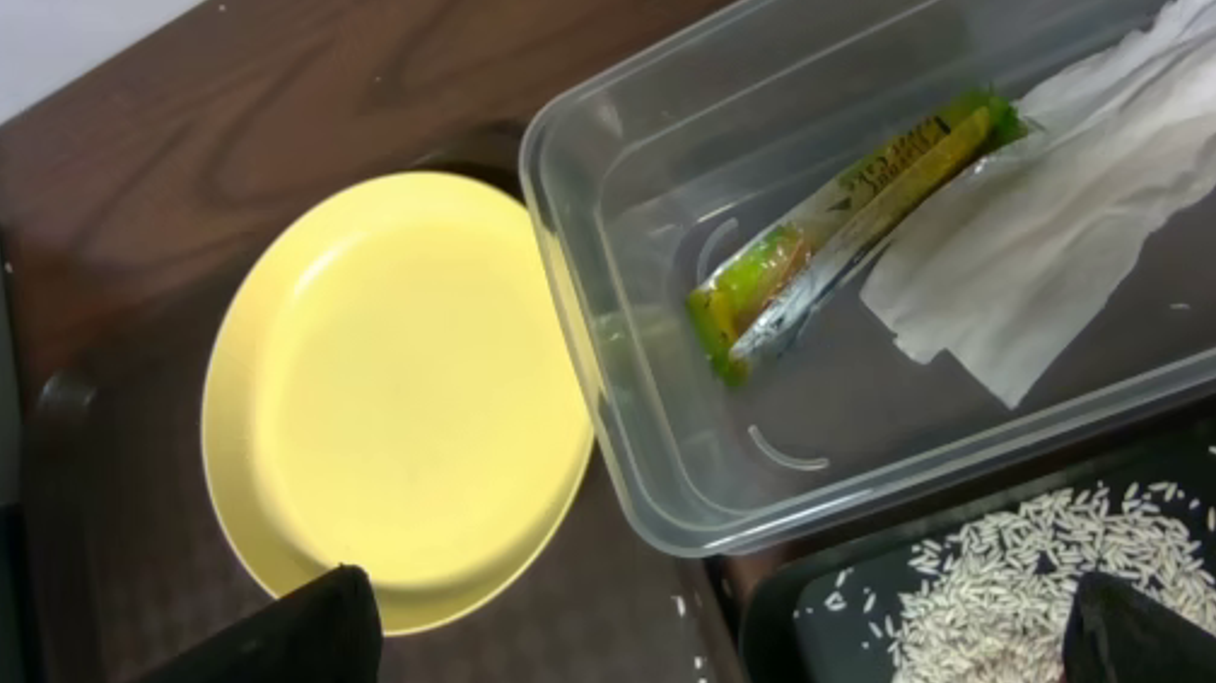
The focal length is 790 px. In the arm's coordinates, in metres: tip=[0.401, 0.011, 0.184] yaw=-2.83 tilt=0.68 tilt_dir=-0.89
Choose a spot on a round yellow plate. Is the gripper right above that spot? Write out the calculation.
Round yellow plate: pixel (394, 430)
Spot straight below the gripper: (863, 556)
Gap right in the picture ≈ -0.193 m
Gap up in the picture ≈ 0.046 m
Picture right, in the arm's axes = (cos(yaw), sin(yaw)) = (cos(-2.83), sin(-2.83)) = (-0.952, -0.307)
Picture up, in the arm's axes = (-sin(yaw), cos(yaw)) = (0.307, -0.952)
Move = gap right × picture right + gap up × picture up = -0.193 × (-0.952, -0.307) + 0.046 × (0.307, -0.952) = (0.198, 0.015) m
New position = tip + move = (0.401, 0.011) + (0.198, 0.015) = (0.599, 0.026) m
Distance to move = √(0.198² + 0.015²) = 0.199 m
Lined up (within 0.02 m)? 0.199 ≥ 0.02, so no
